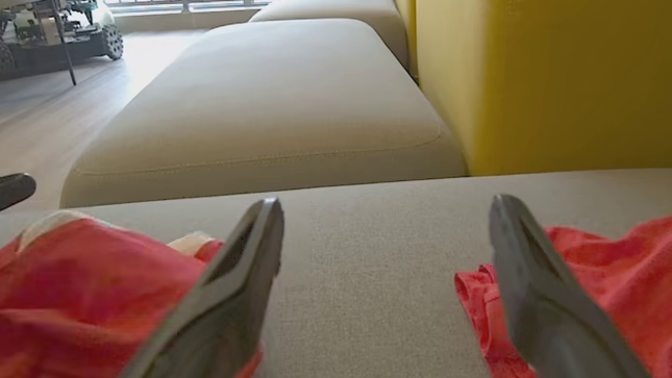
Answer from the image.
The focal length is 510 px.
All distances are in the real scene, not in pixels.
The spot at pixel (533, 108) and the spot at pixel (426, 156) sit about 16.0 cm from each other.
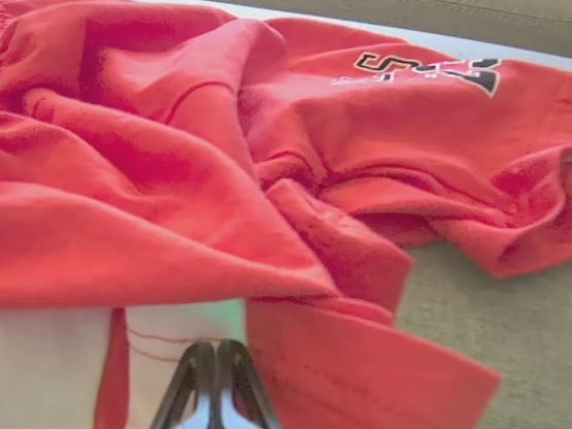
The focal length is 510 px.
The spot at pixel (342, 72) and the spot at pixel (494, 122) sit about 6.1 cm from each other.
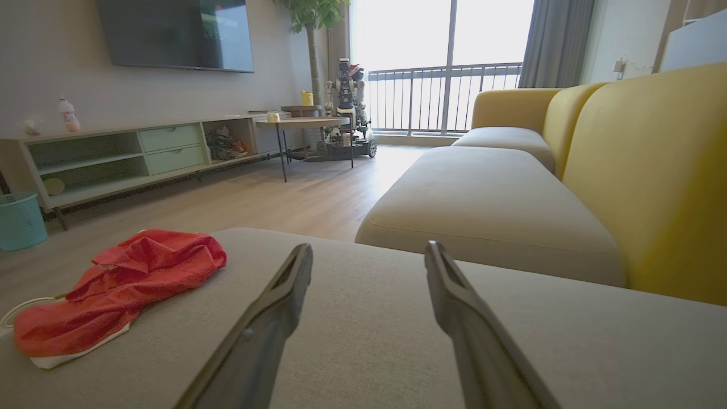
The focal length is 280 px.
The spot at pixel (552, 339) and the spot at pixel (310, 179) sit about 204.5 cm from each other.
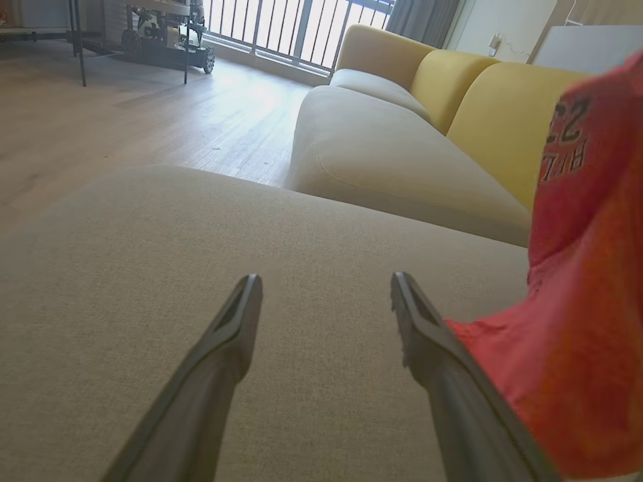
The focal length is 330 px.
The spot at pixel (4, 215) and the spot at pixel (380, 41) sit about 232.9 cm from each other.
